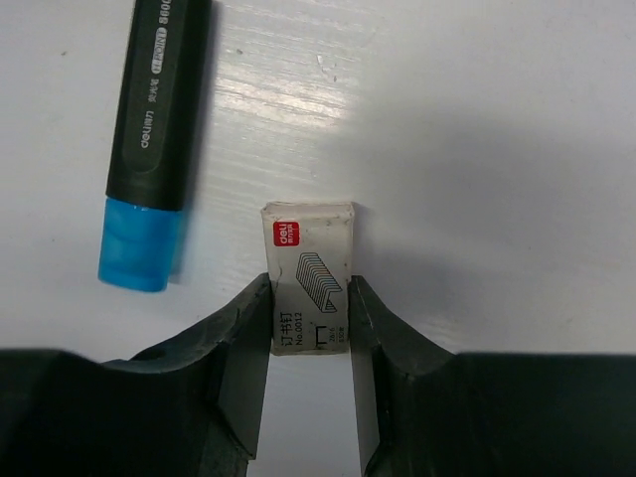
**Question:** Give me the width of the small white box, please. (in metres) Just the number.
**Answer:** 0.027

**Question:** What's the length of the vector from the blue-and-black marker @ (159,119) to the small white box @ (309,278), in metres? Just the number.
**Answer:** 0.072

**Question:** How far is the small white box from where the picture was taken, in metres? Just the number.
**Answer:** 0.131

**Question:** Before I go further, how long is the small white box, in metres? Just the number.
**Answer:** 0.052

